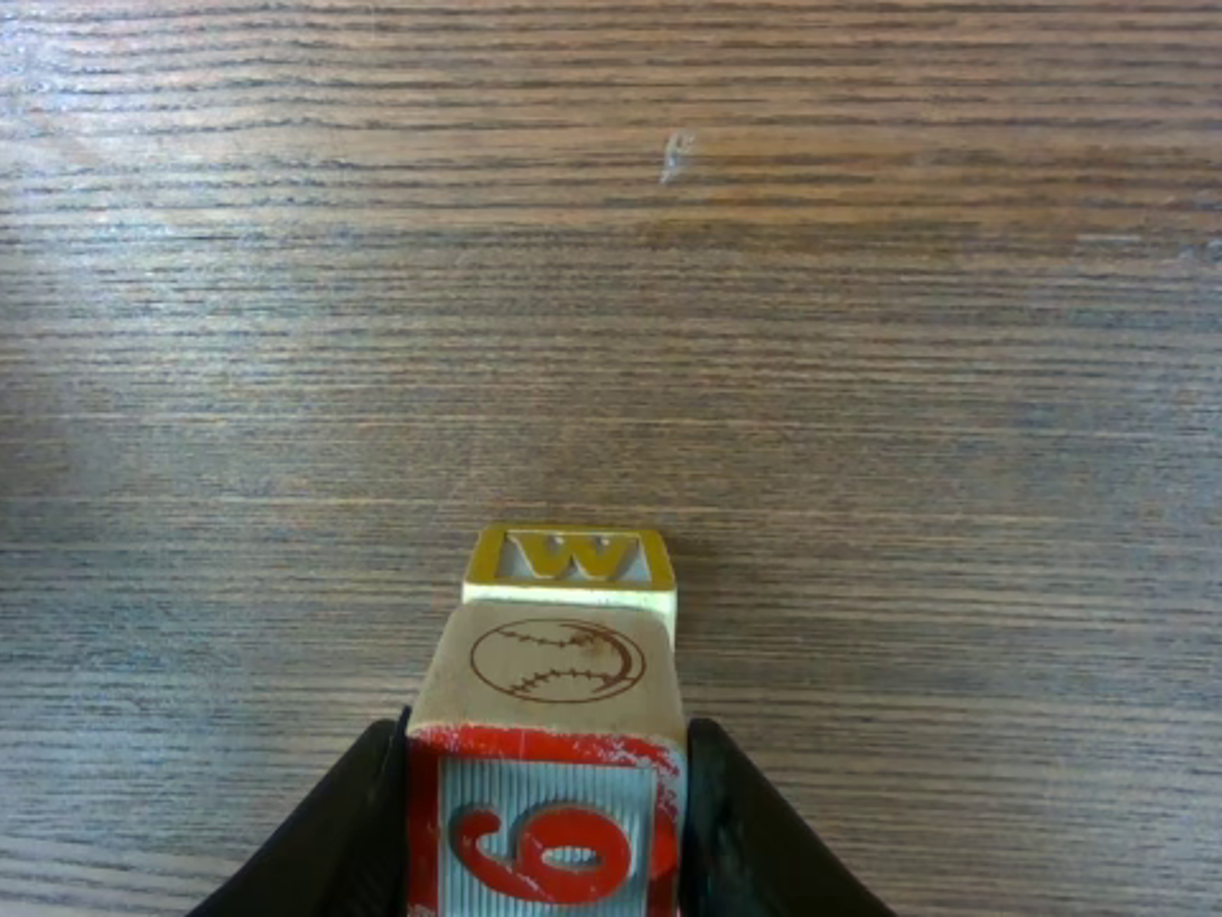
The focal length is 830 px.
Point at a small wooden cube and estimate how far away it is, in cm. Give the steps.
Location: (546, 722)
Edge pixels: (411, 722), (683, 722)
Size in the image = 683 − 411 = 272 px
True size ≈ 2.9 cm
Distance = focal length × true size ÷ size in the image = 830 × 2.9 ÷ 272 = 8.8 cm
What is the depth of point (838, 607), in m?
0.143
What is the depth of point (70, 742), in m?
0.159
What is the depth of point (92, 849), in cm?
16.4
